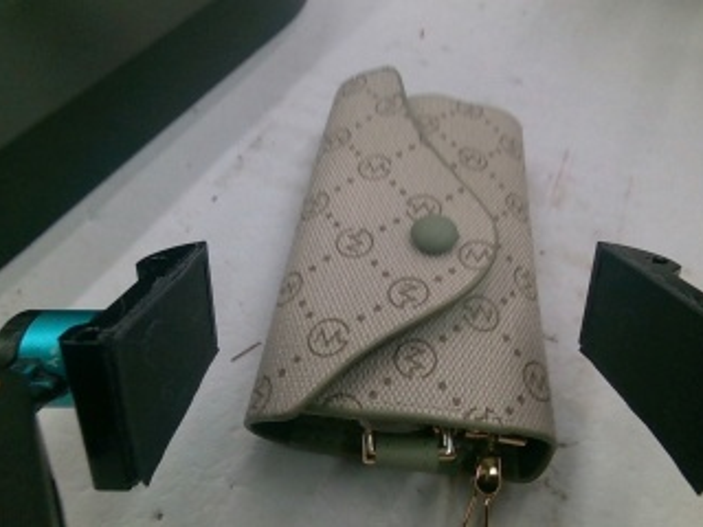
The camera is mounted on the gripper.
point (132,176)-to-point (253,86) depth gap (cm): 3
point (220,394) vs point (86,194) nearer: point (220,394)
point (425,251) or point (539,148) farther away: point (539,148)
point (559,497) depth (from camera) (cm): 11
